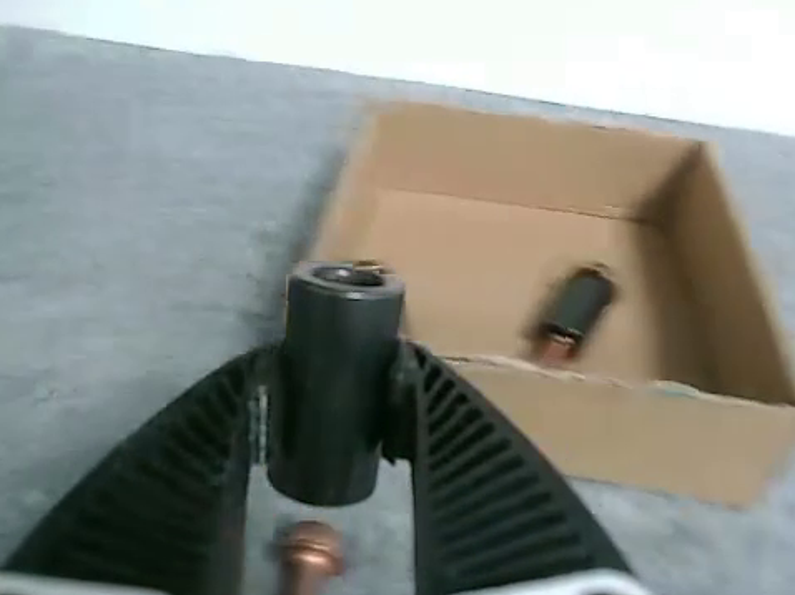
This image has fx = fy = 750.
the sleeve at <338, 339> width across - 1.9 centimetres
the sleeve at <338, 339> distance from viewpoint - 11.7 centimetres
